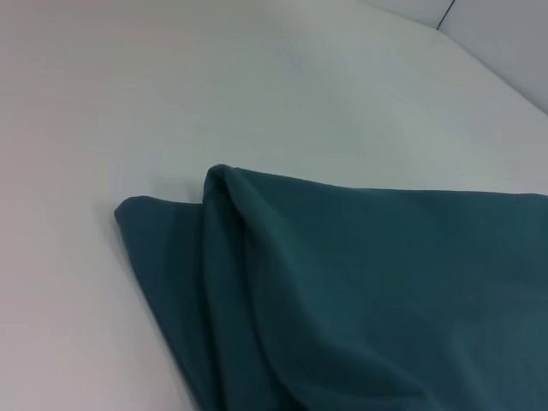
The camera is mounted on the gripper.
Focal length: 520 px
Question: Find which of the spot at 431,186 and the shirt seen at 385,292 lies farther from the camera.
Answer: the spot at 431,186

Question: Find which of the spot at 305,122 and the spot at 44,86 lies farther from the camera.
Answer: the spot at 305,122

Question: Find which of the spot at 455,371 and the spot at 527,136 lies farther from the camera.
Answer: the spot at 527,136

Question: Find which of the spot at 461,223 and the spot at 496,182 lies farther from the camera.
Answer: the spot at 496,182

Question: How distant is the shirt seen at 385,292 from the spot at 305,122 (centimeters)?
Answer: They're about 21.8 cm apart.

